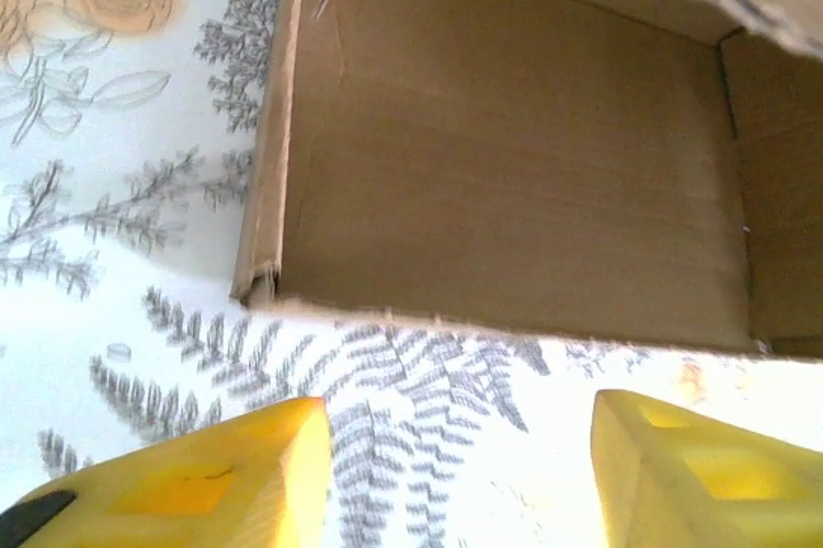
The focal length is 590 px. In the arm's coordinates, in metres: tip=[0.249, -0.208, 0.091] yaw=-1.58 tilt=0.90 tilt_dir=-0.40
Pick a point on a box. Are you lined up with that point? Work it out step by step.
Box: pixel (571, 71)
Where the gripper would land if lowered vertically: (342, 426)
Offset right in the picture ≈ 0.083 m
Offset up in the picture ≈ 0.128 m
Picture right, in the arm's axes = (cos(yaw), sin(yaw)) = (cos(-1.58), sin(-1.58)) = (-0.009, -1.000)
Picture up, in the arm's axes = (-sin(yaw), cos(yaw)) = (1.000, -0.009)
Move = offset right * picture right + offset up * picture up = 0.083 * (-0.009, -1.000) + 0.128 * (1.000, -0.009) = (0.127, -0.084) m
Target = tip + move = (0.249, -0.208) + (0.127, -0.084) = (0.376, -0.292) m
Distance to move = sqrt(0.127^2 + (-0.084)^2) = 0.152 m
Lined up (within 0.02 m)? 0.152 >= 0.02, so no
